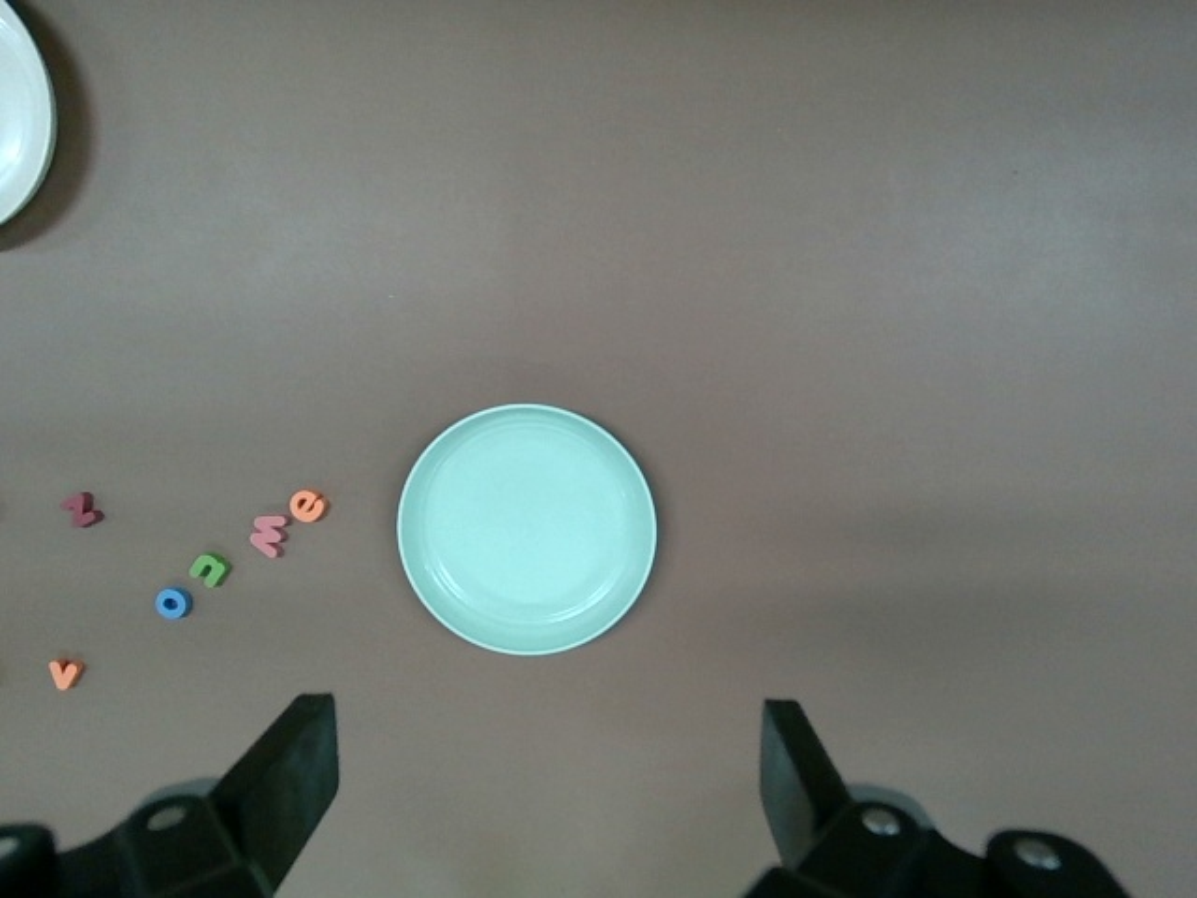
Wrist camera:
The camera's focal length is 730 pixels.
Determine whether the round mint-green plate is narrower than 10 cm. no
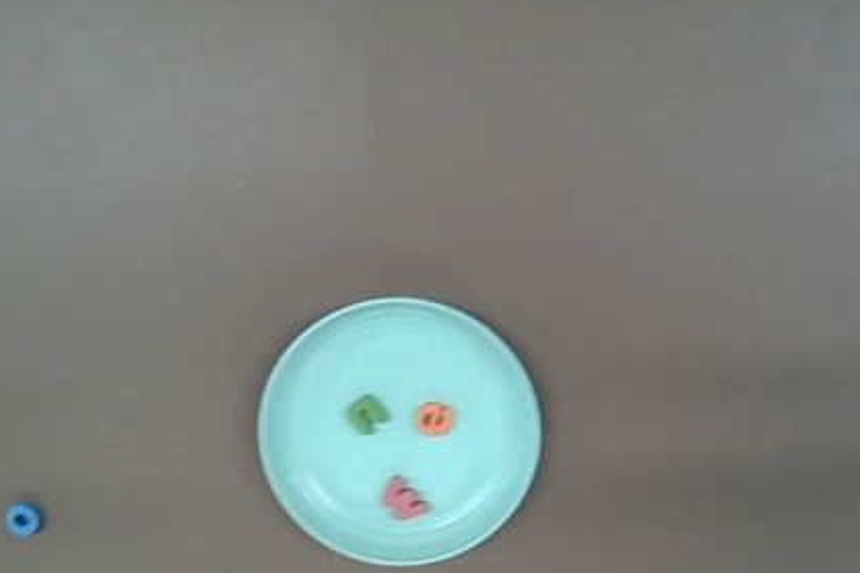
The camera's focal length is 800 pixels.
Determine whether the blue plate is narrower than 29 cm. yes
